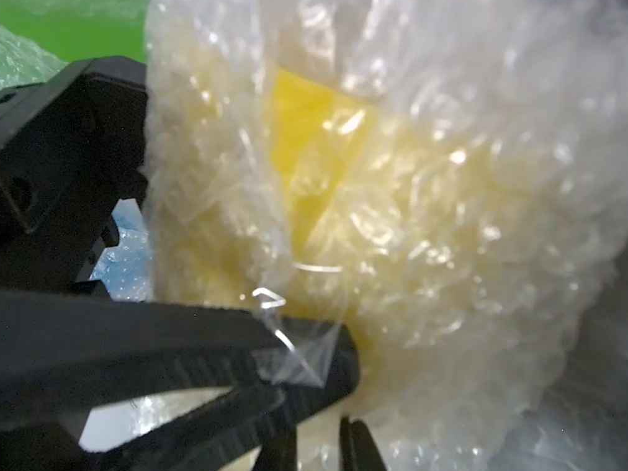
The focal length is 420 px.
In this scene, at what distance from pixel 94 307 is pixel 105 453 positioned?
3.5cm

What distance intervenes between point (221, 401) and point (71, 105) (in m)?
0.08

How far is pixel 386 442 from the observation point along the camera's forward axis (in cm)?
10.4

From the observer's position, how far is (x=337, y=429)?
0.10 meters

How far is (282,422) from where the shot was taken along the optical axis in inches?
3.36

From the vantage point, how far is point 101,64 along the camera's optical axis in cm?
12.2

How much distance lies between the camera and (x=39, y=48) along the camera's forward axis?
0.18 m

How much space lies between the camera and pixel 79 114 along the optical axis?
0.12m

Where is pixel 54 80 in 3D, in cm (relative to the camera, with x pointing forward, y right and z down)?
(11.7, -7.5, -4.2)

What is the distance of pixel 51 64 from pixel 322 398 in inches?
7.43

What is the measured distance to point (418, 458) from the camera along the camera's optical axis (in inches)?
4.28

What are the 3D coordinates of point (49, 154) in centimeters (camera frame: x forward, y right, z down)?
(10.8, -6.9, -2.0)

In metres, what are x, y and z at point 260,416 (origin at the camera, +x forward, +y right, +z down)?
(0.084, -0.010, 0.033)

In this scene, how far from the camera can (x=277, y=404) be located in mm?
84

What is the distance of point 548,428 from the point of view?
0.10 metres
